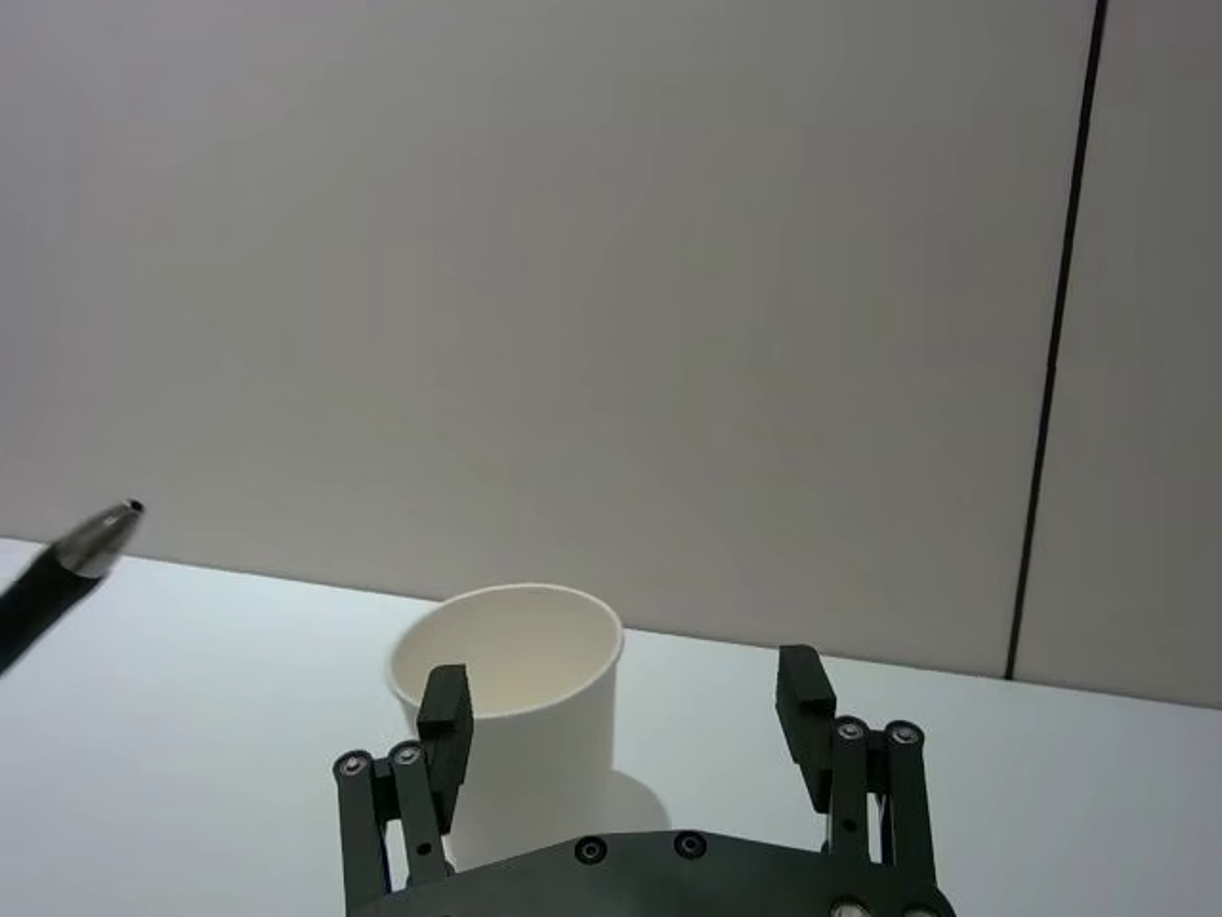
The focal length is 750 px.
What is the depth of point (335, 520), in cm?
55.3
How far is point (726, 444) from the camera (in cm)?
43.4
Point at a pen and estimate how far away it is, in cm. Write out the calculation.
Location: (69, 568)
Edges: (38, 555), (81, 599)
Size in the image = sqrt((81 - 38)**2 + (599 - 555)**2) = 62 px
Physical size ~ 1.1 cm
Distance from the camera = focal length * physical size / size in the image = 750 * 1.1 / 62 = 13.3 cm
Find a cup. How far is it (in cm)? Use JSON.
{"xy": [537, 644], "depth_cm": 32.4}
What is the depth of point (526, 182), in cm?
42.0
